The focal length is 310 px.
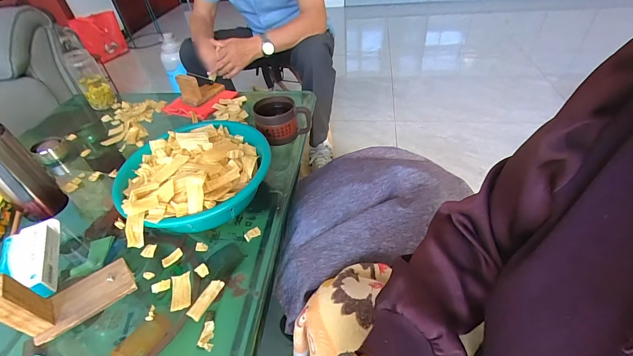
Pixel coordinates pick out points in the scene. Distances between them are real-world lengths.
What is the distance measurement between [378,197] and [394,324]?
329 mm

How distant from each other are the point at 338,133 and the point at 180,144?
1.120 metres

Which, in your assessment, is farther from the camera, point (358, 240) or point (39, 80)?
point (39, 80)

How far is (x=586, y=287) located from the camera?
0.188 meters

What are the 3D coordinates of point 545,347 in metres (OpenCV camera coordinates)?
(0.143, 0.106, 0.199)

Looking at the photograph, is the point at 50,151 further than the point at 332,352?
Yes

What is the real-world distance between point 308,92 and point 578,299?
2.671ft

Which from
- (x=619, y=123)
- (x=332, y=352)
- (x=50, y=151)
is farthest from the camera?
(x=50, y=151)

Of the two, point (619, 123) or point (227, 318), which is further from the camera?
point (227, 318)

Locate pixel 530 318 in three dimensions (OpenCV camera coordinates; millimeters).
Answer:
(146, 96, 216)

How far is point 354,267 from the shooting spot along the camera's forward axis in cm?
47.3

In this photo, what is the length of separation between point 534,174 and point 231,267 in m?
0.736

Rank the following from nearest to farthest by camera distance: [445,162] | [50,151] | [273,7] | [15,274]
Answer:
[15,274], [50,151], [273,7], [445,162]

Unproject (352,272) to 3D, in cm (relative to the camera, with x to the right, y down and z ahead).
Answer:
(5.3, 13.8, 46.0)

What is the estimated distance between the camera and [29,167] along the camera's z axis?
565mm

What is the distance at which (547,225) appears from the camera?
0.757 feet

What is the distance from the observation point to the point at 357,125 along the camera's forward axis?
163.6 cm

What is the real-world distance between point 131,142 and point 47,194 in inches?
8.55

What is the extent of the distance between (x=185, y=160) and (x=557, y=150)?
502 mm

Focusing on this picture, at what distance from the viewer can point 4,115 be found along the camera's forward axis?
1.222 metres

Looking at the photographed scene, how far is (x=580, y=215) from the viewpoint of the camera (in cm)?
20.2

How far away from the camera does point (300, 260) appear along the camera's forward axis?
20.45 inches

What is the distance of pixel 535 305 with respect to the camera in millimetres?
215
